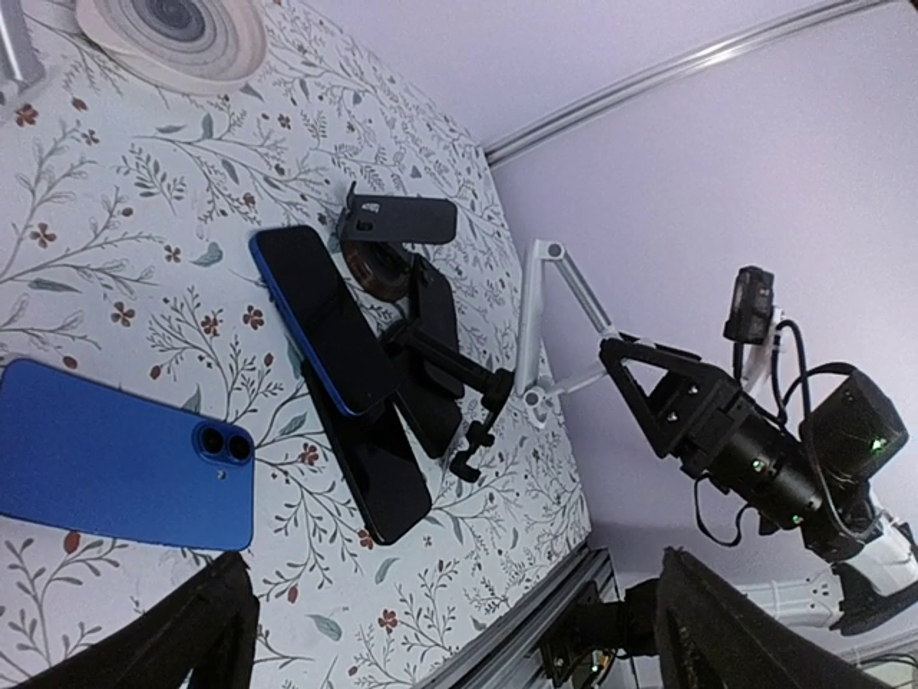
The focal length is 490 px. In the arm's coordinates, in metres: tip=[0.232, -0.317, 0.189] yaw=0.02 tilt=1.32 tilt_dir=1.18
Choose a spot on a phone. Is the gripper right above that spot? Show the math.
Phone: at (101, 460)
Spot straight below the gripper: (125, 578)
Gap right in the picture ≈ -0.029 m
Gap up in the picture ≈ 0.050 m
Picture right, in the arm's axes = (cos(yaw), sin(yaw)) = (cos(0.02), sin(0.02)) = (1.000, 0.020)
Picture up, in the arm's axes = (-sin(yaw), cos(yaw)) = (-0.020, 1.000)
Move = gap right * picture right + gap up * picture up = -0.029 * (1.000, 0.020) + 0.050 * (-0.020, 1.000) = (-0.030, 0.049) m
Target = tip + move = (0.232, -0.317) + (-0.030, 0.049) = (0.202, -0.268) m
Length of the move = sqrt((-0.030)^2 + 0.049^2) = 0.057 m
Lined up (within 0.02 m)? 0.057 >= 0.02, so no
